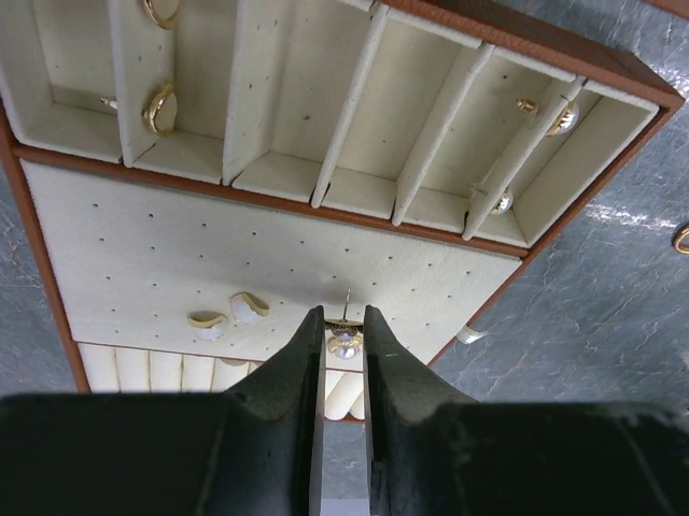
Let me know the depth of the spot at pixel (544, 97). Answer: 109 mm.
From the camera's viewpoint, is the spot at pixel (280, 237) closer in than the spot at pixel (658, 186)? Yes or no? Answer: Yes.
How far off is the spot at pixel (16, 160) from whoever took this picture? Answer: 104 mm.
depth of the spot at pixel (571, 285) Answer: 194 mm.
The spot at pixel (118, 314) and the spot at pixel (436, 156): which of them is farther from the lens? Answer: The spot at pixel (118, 314).
Taking depth into account, what's the distance between the spot at pixel (280, 237) and the spot at pixel (658, 186)? Answer: 136 mm.
